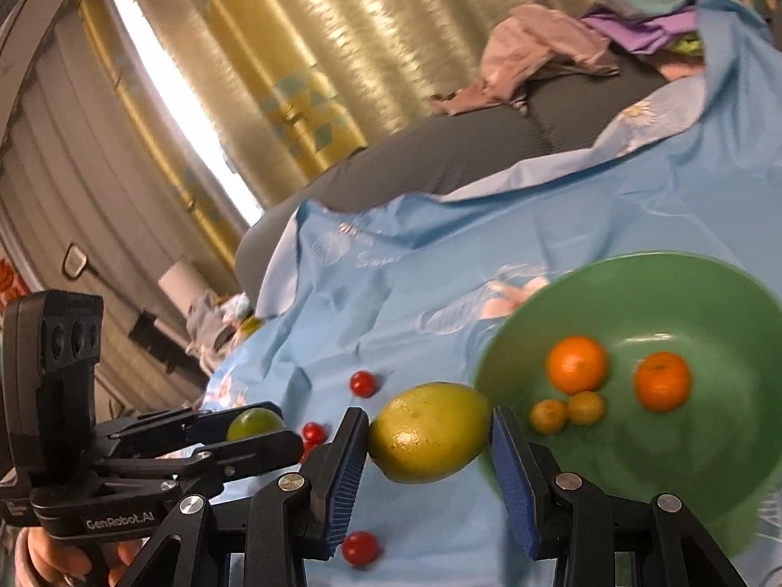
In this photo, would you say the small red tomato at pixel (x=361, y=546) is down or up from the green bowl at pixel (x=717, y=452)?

Down.

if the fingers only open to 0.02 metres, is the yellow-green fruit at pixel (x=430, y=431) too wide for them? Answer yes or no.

Yes.

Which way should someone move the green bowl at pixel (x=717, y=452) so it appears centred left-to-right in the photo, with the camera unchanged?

Left.

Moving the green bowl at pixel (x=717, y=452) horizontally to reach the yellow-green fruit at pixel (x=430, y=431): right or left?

Left.

